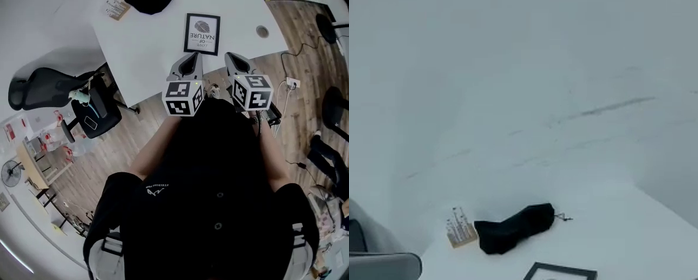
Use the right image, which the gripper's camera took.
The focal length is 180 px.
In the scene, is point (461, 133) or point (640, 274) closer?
point (640, 274)

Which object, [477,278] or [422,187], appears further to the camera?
[422,187]

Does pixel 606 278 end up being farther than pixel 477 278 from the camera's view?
No

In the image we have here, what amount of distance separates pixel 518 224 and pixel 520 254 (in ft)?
0.362

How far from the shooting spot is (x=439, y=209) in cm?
67.3

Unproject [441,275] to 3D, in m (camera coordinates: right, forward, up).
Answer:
(-0.255, 0.401, -0.397)

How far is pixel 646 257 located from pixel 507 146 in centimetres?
53.5

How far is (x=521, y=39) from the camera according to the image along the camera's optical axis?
2.074ft

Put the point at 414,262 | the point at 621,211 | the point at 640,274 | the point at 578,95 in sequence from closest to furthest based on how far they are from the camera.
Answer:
1. the point at 414,262
2. the point at 640,274
3. the point at 621,211
4. the point at 578,95

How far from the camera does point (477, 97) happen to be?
0.648 meters

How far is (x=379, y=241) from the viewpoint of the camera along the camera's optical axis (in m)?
0.698

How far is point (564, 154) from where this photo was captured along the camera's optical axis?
64.6cm

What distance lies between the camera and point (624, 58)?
2.041ft

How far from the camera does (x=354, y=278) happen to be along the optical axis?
57 mm

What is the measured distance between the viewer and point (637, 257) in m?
0.297

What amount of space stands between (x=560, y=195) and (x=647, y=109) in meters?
0.469

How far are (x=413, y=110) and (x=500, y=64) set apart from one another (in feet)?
1.223

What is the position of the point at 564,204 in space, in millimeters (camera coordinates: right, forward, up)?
(159, 639, -240)

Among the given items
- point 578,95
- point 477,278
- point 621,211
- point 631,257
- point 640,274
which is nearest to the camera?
point 640,274

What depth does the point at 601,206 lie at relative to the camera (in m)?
0.568

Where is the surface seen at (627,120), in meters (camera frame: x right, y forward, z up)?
(0.379, 0.633, 0.090)

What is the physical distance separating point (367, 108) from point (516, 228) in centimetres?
81.9

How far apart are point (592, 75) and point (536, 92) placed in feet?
0.668
